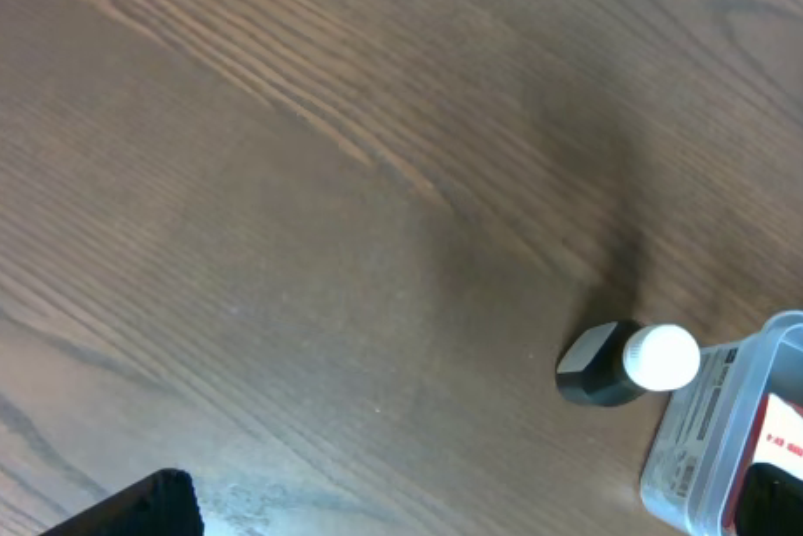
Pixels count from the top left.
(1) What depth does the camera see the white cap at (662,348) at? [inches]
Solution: 10
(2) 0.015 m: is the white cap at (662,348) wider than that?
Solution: yes
